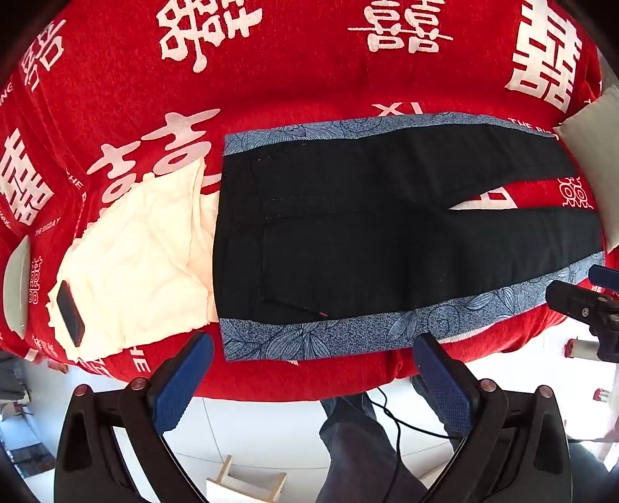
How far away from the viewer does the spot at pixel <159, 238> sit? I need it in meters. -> Estimated at 0.302m.
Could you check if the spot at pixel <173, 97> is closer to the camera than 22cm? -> no
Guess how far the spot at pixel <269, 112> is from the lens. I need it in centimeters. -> About 35.4cm from the camera.
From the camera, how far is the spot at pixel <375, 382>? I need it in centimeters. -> 28.6cm or so.
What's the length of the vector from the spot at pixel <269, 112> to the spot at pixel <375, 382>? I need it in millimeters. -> 460mm
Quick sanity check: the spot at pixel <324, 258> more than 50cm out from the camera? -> no
